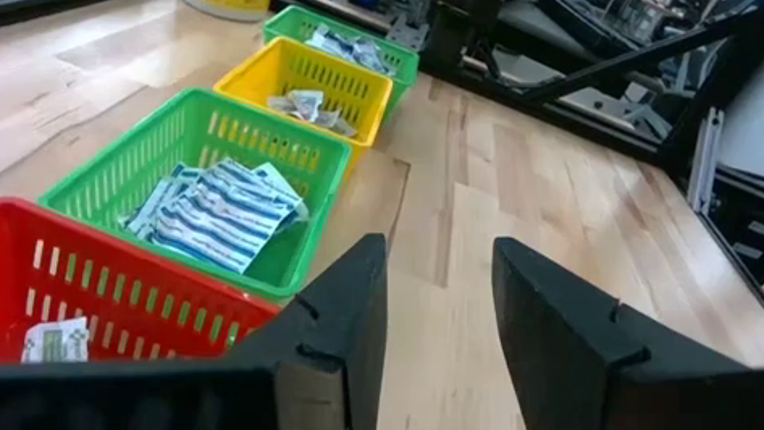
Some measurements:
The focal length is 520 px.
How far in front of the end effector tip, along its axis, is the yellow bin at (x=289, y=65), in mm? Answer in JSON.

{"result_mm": 399}

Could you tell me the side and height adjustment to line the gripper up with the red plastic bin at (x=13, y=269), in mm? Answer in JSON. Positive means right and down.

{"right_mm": -172, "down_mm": 60}

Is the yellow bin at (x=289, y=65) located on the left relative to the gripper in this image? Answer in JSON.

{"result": true}

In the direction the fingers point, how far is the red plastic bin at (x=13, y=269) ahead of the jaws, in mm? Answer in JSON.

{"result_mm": 93}

